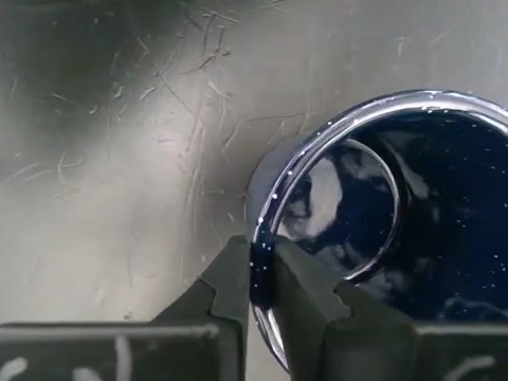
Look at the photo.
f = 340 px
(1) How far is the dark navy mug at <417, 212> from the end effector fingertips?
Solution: About 9.3 centimetres
